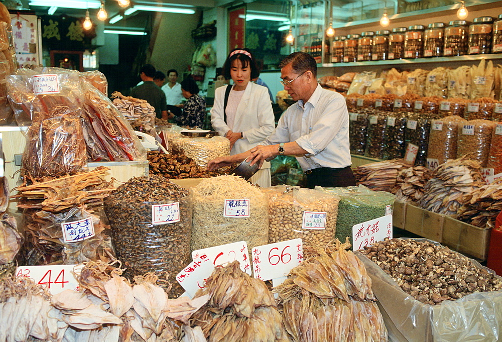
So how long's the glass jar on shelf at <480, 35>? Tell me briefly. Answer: It comes to about 0.26 meters.
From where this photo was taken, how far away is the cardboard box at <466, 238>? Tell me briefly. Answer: Roughly 3.32 meters.
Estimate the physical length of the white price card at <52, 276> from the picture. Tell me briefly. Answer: I'd guess 0.21 meters.
